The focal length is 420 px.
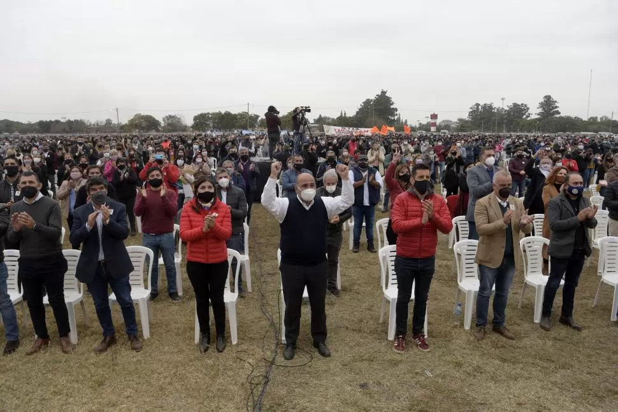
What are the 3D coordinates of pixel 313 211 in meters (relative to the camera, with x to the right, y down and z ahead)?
(0.05, 0.06, 4.09)

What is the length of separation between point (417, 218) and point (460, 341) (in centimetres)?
158

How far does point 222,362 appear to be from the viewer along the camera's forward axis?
4.28 m

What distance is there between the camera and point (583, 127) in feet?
260

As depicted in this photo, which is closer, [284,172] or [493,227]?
[493,227]

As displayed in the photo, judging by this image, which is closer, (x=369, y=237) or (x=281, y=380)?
(x=281, y=380)

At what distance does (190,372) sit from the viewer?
4098 mm

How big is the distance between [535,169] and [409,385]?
5.50 meters

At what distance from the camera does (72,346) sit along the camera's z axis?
4.54 m

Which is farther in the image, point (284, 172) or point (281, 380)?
point (284, 172)

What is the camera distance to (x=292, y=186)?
7.83m

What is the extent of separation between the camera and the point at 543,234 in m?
5.81

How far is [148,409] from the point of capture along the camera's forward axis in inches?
139

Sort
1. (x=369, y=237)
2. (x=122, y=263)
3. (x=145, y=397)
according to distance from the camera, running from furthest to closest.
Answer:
(x=369, y=237)
(x=122, y=263)
(x=145, y=397)

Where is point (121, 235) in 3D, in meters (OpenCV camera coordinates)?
(-1.90, 0.30, 4.30)

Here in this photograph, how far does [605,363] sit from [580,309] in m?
1.46

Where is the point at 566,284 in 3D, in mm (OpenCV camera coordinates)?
(3038, 934, 5008)

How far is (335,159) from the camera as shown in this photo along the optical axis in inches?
355

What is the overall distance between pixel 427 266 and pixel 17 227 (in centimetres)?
394

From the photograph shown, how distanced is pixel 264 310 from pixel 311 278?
5.24 ft

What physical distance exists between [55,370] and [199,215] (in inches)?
80.4

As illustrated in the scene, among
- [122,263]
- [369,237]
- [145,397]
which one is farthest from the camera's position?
[369,237]

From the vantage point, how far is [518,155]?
9773mm
